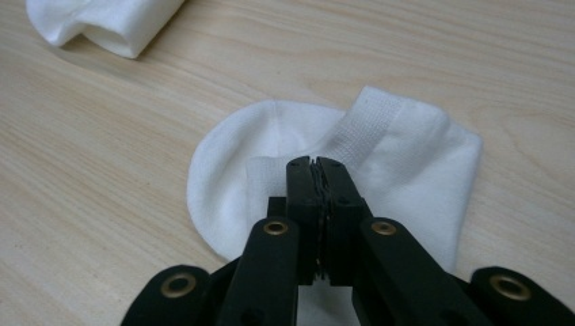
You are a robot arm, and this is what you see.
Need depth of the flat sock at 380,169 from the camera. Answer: 8.7cm.
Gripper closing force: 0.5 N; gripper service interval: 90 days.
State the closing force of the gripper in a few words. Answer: 0.5 N
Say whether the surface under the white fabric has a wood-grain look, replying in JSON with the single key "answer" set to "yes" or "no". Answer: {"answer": "yes"}
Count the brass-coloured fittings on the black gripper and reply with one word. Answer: Four
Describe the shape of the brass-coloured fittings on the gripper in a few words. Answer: Round, like rings
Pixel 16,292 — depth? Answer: 11.8cm.
